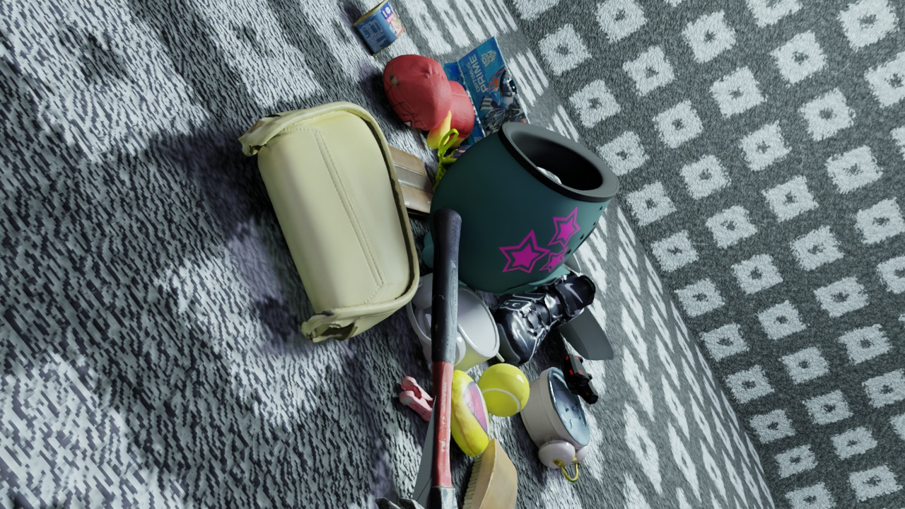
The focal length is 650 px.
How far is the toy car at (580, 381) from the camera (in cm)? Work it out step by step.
Edge pixels: (566, 355), (593, 404)
Real span ~ 8.0 cm
Apparent span = sqrt((593 - 566)**2 + (404 - 355)**2) = 56 px
Depth = focal length * real span / apparent span = 650 * 8.0 / 56 = 92.9 cm
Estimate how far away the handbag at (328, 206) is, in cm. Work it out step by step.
Edge pixels: (296, 109), (369, 329)
Real span ~ 22.5 cm
Apparent span = sqrt((369 - 296)**2 + (329 - 109)**2) = 232 px
Depth = focal length * real span / apparent span = 650 * 22.5 / 232 = 63.0 cm
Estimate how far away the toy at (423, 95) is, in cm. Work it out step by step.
Edge pixels: (389, 61), (467, 137)
Real span ~ 17.7 cm
Apparent span = sqrt((467 - 389)**2 + (137 - 61)**2) = 109 px
Depth = focal length * real span / apparent span = 650 * 17.7 / 109 = 105.6 cm
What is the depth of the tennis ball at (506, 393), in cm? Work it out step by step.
Edge pixels: (503, 363), (503, 417)
Real span ~ 6.7 cm
Apparent span = 417 - 363 = 54 px
Depth = focal length * real span / apparent span = 650 * 6.7 / 54 = 80.6 cm
